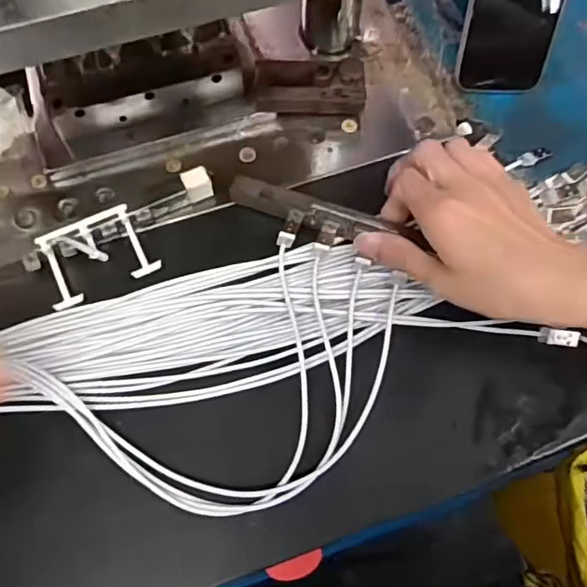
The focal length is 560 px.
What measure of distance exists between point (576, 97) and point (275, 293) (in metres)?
0.32

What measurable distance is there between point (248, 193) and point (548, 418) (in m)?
0.27

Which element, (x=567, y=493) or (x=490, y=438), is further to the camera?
(x=567, y=493)

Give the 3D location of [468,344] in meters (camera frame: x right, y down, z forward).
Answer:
(0.127, 0.038, 0.400)

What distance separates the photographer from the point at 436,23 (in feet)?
1.72

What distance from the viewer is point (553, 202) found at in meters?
0.42

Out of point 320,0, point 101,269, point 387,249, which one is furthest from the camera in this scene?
point 320,0

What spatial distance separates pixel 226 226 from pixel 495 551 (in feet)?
1.38

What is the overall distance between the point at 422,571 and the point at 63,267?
453mm

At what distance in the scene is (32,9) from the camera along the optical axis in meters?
0.27

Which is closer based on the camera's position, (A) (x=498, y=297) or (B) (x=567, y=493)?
(A) (x=498, y=297)

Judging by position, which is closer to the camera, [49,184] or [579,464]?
[49,184]

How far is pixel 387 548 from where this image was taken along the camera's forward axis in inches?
22.32

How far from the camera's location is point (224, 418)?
15.50 inches

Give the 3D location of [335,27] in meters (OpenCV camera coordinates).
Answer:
(0.036, -0.227, 0.493)

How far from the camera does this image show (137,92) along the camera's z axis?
0.43 meters

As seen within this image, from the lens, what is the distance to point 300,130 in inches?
18.57

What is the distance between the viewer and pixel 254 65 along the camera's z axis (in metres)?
0.46

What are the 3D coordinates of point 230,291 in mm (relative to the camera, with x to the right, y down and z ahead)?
(-45, 0, 400)

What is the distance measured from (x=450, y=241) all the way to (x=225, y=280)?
6.21 inches

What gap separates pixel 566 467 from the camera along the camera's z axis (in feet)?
2.00

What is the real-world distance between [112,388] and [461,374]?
24.8 centimetres

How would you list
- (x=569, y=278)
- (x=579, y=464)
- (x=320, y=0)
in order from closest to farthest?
(x=569, y=278)
(x=320, y=0)
(x=579, y=464)
